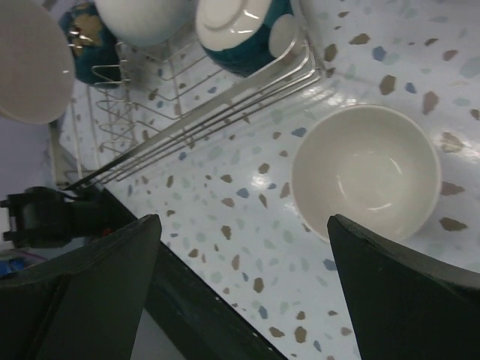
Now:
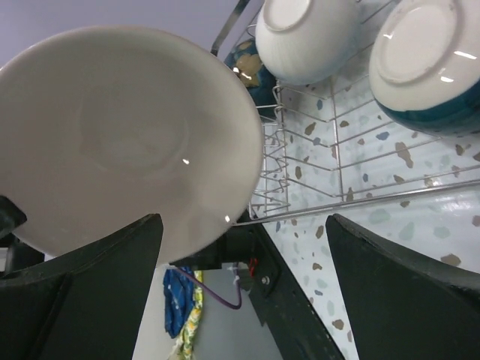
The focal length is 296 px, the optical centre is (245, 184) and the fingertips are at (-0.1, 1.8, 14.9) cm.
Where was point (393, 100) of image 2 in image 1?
[213, 42]
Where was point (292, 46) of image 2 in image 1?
[133, 7]
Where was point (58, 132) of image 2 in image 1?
out of view
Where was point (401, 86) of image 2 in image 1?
[218, 31]
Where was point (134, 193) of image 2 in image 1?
out of view
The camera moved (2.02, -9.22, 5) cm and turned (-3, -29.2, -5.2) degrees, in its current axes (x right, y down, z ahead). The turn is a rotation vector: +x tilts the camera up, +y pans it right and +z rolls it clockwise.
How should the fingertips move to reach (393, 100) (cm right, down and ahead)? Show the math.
Match in image 1: (213, 42)
Lens distortion: small
Without the rotation = (213, 42) rotated by (3, 29.2, 5.2) degrees = (388, 12)
Parallax in y = 12 − 100 = -88 px
Pixels from centre = 12 − 184 = -172 px
Depth = (focal length × move down − pixels from centre × move ahead) / parallax = (296 × (-9.22) − (-172) × 5) / (-88) = (-2729.12 − (-860)) / (-88) = -1869.12 / (-88) = 21.2 cm
Right of the camera = (x − centre x) × depth / focal length = (393 − 245) × 21.2 / 296 = 10.6 cm
Down from the camera = (y − centre y) × depth / focal length = (100 − 184) × 21.2 / 296 = -6.0 cm
Offset = (right, down, depth) − fingertips = (10.6, -6.0, 21.2) − (-0.1, 1.8, 14.9) = (10.7, -7.8, 6.3) cm
Would closing now pinch that exact spot? no
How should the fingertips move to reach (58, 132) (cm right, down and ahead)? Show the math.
Match in image 1: out of view, so can't triangulate
Estimated depth ≈ 13.7 cm
Right of the camera ≈ -8.8 cm
Down from the camera ≈ -2.5 cm
Offset = (right, down, depth) − fingertips = (-8.8, -2.5, 13.7) − (-0.1, 1.8, 14.9) = (-8.7, -4.3, -1.2) cm
Would closing now pinch that exact spot? no
